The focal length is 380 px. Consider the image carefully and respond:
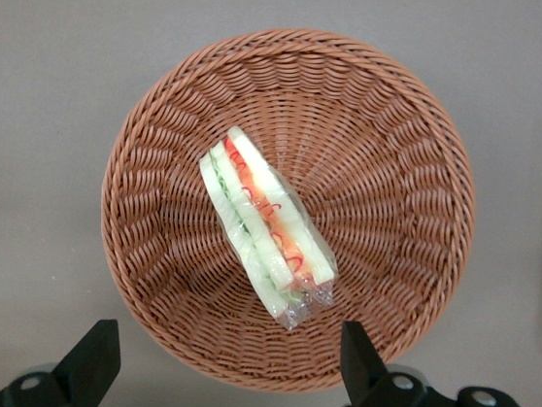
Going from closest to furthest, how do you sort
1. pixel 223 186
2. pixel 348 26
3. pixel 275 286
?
pixel 275 286
pixel 223 186
pixel 348 26

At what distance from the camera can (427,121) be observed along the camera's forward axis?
10.96 inches

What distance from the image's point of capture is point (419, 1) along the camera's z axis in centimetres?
32.0

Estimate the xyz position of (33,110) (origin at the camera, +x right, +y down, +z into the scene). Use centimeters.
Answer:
(-21.3, -8.4, 33.1)

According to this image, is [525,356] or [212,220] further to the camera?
[525,356]

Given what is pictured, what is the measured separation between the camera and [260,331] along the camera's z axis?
356 mm

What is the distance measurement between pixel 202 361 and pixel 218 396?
0.311ft

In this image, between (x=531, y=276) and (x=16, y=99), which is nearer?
(x=16, y=99)

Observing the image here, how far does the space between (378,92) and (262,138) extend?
9.9cm

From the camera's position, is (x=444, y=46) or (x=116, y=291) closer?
(x=444, y=46)

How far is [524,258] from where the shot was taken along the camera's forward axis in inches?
14.24

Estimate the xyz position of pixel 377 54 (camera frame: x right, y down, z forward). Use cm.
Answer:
(7.6, -10.6, 27.0)

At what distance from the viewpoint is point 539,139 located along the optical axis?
342 millimetres

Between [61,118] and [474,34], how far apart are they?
1.209 ft

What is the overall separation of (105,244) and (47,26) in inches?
7.74

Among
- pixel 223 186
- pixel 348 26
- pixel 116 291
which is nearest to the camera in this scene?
pixel 223 186

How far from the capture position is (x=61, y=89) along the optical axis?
328 mm

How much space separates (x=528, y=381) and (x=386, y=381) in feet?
1.256

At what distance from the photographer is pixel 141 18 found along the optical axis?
1.048ft

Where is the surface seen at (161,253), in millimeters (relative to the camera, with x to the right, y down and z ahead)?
(-99, 45, 338)

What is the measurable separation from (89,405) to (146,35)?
296mm

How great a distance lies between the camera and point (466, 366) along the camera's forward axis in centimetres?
38.1

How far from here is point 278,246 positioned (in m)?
0.239
